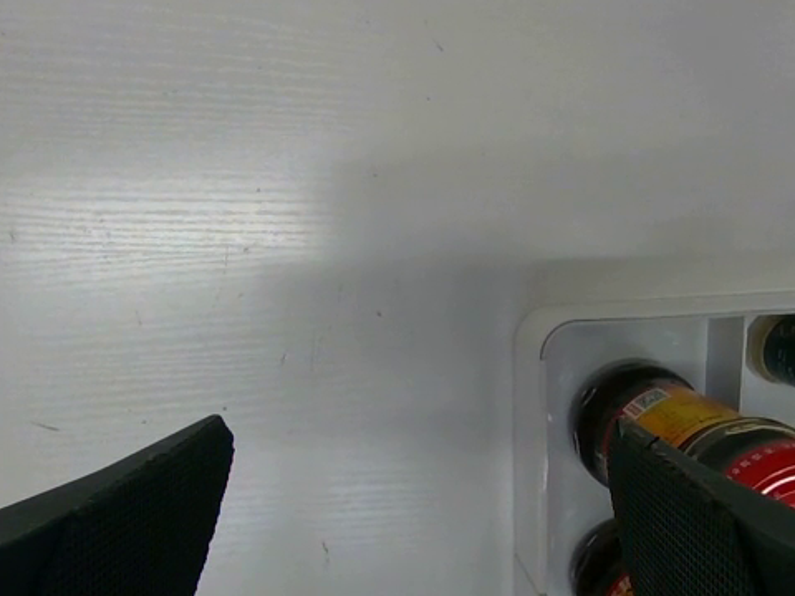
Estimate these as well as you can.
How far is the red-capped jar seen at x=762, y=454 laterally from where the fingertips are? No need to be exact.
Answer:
Around 0.11 meters to the right.
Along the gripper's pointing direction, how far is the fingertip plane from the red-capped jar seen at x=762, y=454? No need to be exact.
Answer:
It's 0.03 meters.
